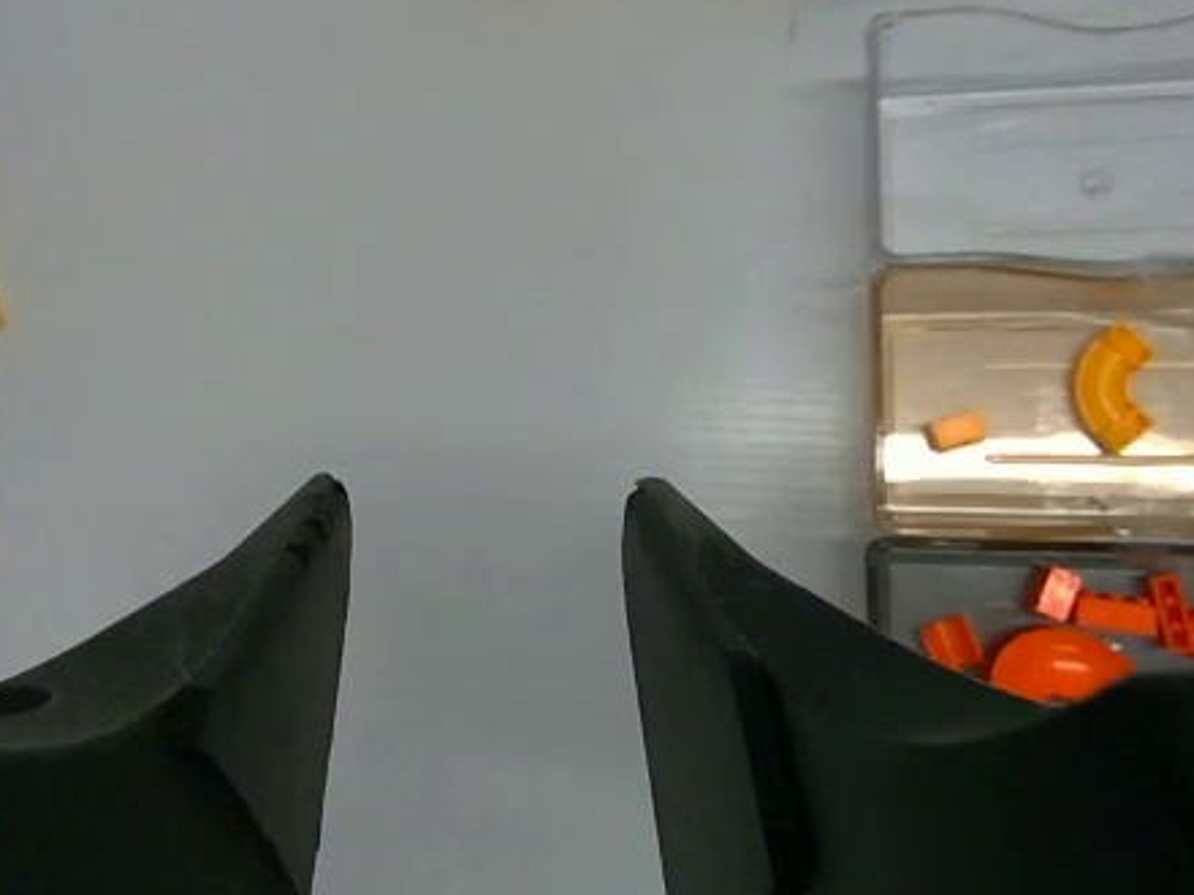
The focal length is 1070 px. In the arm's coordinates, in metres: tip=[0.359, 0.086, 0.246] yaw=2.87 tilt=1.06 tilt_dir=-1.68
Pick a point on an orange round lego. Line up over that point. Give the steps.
Orange round lego: at (1062, 663)
Going straight down, the gripper lands at: (678, 533)
Gap right in the image ≈ 0.120 m
Gap up in the image ≈ -0.041 m
Image right, in the arm's axes = (cos(yaw), sin(yaw)) = (cos(2.87), sin(2.87)) = (-0.963, 0.268)
Image up, in the arm's axes = (-sin(yaw), cos(yaw)) = (-0.268, -0.963)
Move = gap right × image right + gap up × image up = 0.120 × (-0.963, 0.268) + (-0.041) × (-0.268, -0.963) = (-0.105, 0.072) m
New position = tip + move = (0.359, 0.086) + (-0.105, 0.072) = (0.254, 0.158) m
Distance to move = √((-0.105)² + 0.072²) = 0.127 m
Already lined up (within 0.02 m)? 0.127 ≥ 0.02, so no
